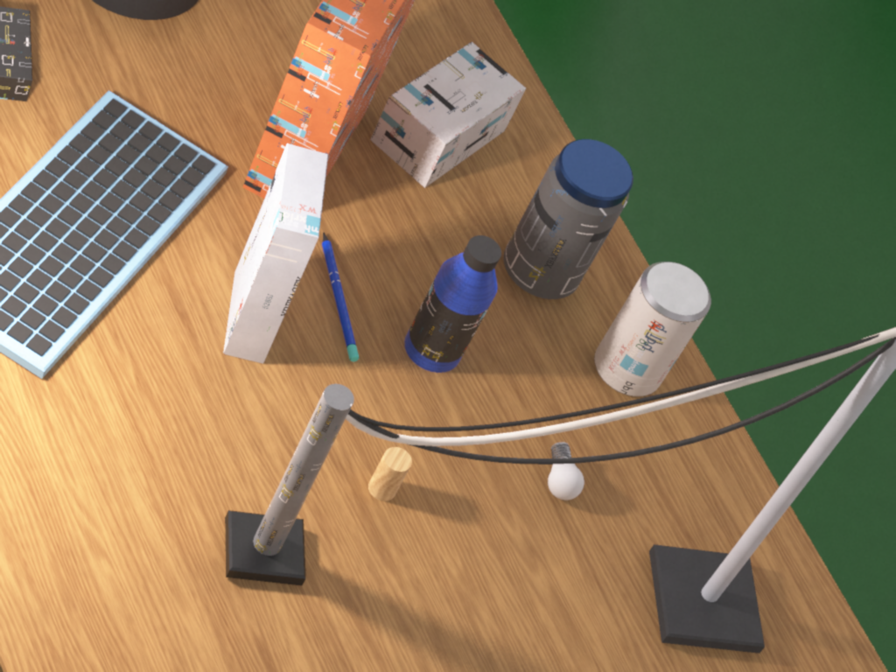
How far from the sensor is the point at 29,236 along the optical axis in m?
2.097

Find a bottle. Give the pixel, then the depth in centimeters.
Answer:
(454, 306), 210.2 centimeters

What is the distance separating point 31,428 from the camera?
200.1 centimetres

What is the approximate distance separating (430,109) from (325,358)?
278 millimetres

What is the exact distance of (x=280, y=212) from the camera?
1.988 m

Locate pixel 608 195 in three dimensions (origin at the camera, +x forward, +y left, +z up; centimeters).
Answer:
(215.8, -14.0, 12.3)

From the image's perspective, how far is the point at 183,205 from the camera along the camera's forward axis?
217.6 centimetres

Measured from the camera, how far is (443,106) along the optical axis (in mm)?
2282

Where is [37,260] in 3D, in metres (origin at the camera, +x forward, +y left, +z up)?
(2.085, 0.347, 0.064)

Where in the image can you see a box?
(447,114)

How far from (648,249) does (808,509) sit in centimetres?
46.9

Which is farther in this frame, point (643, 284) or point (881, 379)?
point (643, 284)

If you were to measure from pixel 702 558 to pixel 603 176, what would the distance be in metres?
0.345

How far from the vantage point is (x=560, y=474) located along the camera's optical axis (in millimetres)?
2111

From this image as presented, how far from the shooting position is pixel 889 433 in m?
3.567

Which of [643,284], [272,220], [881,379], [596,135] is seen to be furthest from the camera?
[596,135]

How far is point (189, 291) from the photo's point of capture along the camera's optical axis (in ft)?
7.015

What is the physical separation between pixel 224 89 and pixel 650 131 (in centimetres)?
158.4

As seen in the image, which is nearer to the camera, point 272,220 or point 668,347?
point 272,220
